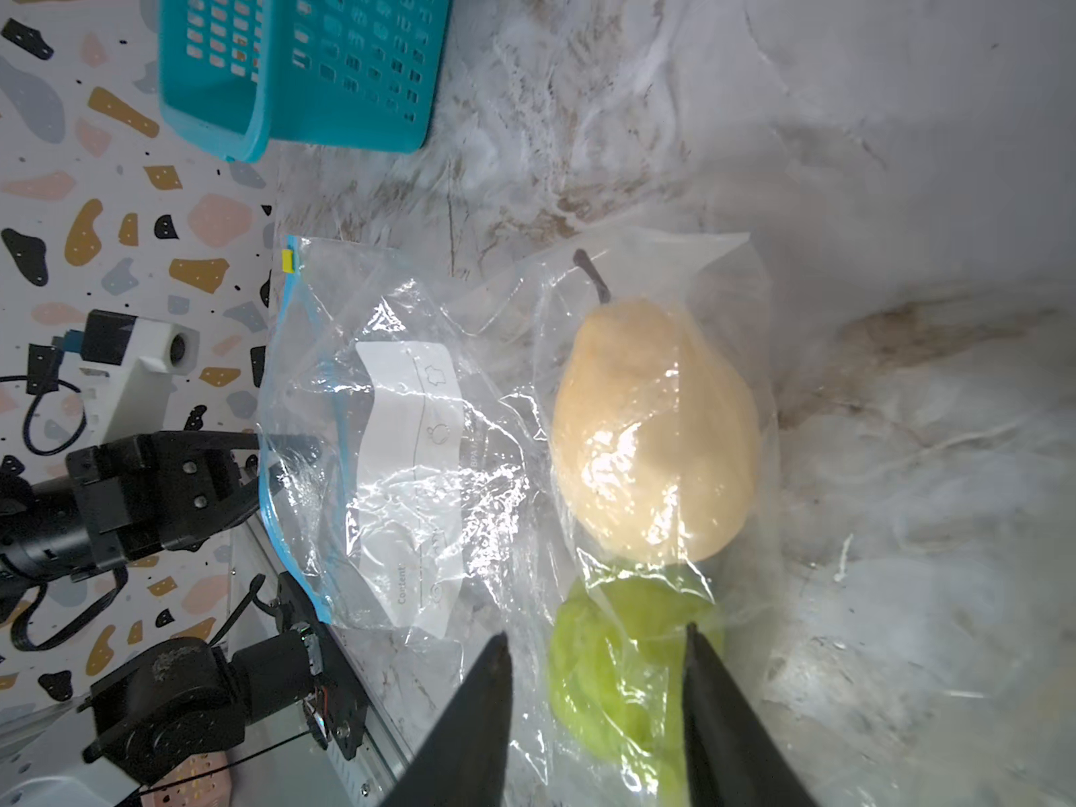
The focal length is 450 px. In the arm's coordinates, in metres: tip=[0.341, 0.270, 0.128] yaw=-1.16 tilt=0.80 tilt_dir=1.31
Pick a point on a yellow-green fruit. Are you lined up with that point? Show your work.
Yellow-green fruit: pixel (617, 648)
Going straight down, the gripper lands at: (773, 539)
Gap right in the image ≈ -0.037 m
Gap up in the image ≈ -0.032 m
Image right, in the arm's axes = (cos(yaw), sin(yaw)) = (cos(-1.16), sin(-1.16)) = (0.399, -0.917)
Image up, in the arm's axes = (-sin(yaw), cos(yaw)) = (0.917, 0.399)
Move = gap right × image right + gap up × image up = -0.037 × (0.399, -0.917) + (-0.032) × (0.917, 0.399) = (-0.044, 0.021) m
Target = tip + move = (0.341, 0.270) + (-0.044, 0.021) = (0.297, 0.291) m
Distance to move = √((-0.044)² + 0.021²) = 0.049 m
Lined up (within 0.02 m)? 0.049 ≥ 0.02, so no
